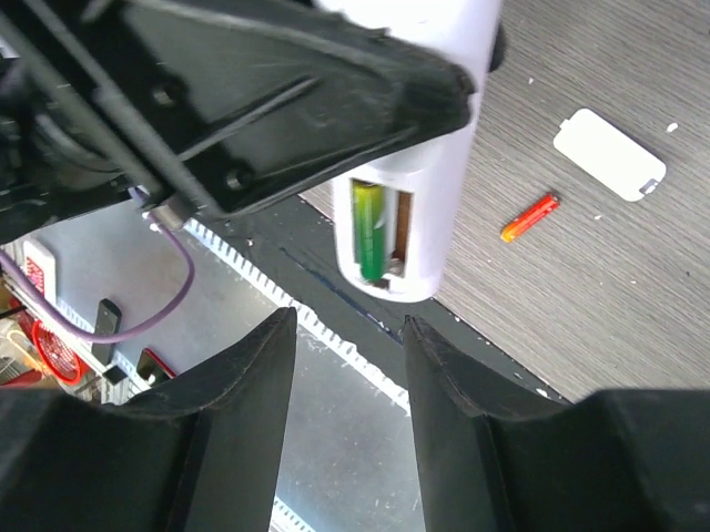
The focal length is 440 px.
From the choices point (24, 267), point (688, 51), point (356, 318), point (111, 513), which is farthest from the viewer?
point (24, 267)

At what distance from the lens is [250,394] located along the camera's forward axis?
86 millimetres

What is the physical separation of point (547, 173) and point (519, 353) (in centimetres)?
14.4

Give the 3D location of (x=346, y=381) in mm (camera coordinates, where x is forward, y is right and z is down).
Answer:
(452, -10, 121)

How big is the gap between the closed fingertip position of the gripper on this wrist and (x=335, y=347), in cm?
29.7

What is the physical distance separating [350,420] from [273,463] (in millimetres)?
386

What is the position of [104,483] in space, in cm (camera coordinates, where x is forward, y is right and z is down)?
(4.3, -2.5, 2.2)

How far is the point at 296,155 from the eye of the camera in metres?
0.124

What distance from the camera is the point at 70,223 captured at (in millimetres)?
590

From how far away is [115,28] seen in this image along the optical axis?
4.31 inches

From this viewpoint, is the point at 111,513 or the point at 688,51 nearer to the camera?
the point at 111,513

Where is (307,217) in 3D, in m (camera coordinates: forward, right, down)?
(0.384, -0.043, -0.042)

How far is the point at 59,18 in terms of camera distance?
10.1 centimetres

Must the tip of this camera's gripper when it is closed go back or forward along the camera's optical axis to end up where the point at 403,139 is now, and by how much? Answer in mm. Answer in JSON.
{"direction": "back", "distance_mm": 44}

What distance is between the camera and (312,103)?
0.356 ft

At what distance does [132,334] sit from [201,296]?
16.8 centimetres

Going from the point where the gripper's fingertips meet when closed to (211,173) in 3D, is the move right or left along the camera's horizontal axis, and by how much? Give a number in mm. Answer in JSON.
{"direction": "left", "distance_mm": 40}

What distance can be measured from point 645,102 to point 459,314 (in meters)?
0.189

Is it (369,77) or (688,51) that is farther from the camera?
(688,51)

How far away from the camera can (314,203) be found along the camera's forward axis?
0.375m

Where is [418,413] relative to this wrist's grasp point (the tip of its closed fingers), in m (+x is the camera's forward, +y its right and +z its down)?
(-0.040, 0.019, 0.020)

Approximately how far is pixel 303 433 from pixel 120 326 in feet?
1.077

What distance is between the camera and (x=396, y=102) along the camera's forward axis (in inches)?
3.92

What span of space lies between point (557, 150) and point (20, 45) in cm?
26.2

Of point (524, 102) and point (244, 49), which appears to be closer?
point (244, 49)

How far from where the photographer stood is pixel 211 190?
129 millimetres

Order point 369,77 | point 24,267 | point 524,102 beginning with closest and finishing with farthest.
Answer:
point 369,77, point 524,102, point 24,267
